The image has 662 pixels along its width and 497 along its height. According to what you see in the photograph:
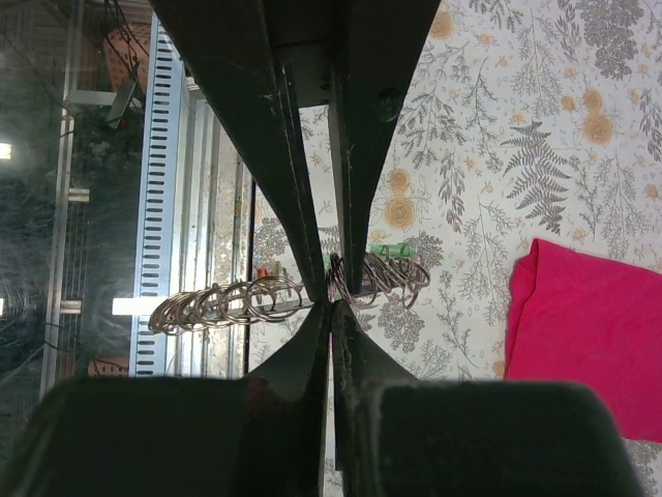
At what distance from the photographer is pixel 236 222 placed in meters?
0.488

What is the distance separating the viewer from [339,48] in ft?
0.333

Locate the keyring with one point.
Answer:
[222,302]

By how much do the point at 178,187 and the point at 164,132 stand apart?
7.0 cm

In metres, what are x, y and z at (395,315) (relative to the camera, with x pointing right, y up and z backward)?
(0.076, -0.077, -0.506)

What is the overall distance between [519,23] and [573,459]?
2.193 ft

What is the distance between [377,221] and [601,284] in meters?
0.309

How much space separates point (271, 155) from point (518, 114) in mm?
533

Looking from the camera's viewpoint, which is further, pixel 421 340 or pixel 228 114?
pixel 421 340

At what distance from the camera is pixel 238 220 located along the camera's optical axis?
1.605 ft

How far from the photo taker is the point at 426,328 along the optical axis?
0.510 metres

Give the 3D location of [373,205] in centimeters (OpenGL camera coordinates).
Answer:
(5.0, 6.0, -51.2)

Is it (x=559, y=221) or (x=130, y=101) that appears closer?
(x=130, y=101)

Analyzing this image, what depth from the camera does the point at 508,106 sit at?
0.545 m

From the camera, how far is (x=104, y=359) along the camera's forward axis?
459 mm

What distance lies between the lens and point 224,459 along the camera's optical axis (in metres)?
0.030

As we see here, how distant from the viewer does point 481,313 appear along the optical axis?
1.709 ft

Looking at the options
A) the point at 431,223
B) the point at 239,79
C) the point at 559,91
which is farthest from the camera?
the point at 559,91
